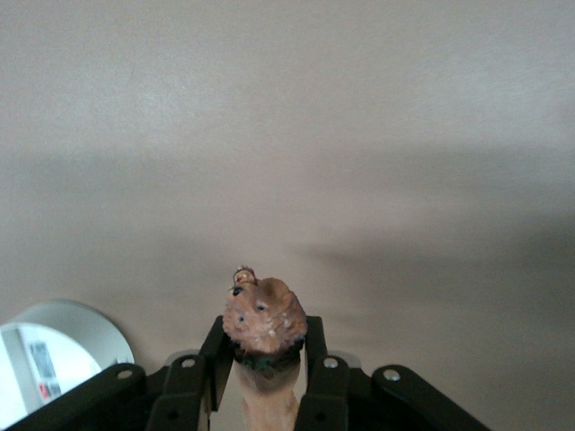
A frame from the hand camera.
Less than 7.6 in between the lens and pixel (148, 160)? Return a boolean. False
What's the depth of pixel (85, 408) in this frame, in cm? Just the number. 9.4
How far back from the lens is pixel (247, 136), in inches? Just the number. 9.7
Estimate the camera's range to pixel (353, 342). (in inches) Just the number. 11.0
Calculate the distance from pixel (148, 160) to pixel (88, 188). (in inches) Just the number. 2.1
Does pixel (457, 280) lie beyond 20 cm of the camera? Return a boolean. True
